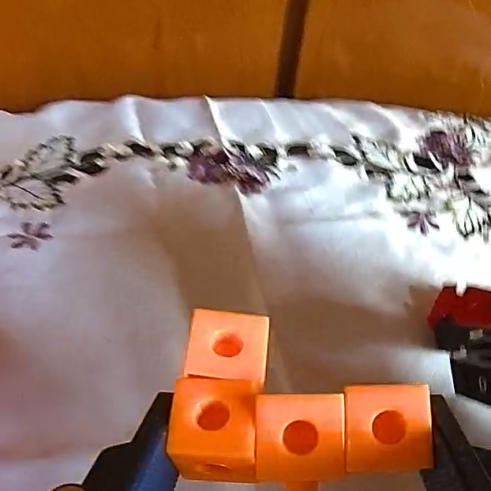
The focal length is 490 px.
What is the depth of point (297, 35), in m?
0.45
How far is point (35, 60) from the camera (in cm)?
39.2
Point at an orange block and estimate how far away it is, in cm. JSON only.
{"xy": [387, 420], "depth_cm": 10.6}
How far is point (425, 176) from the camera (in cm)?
39.1
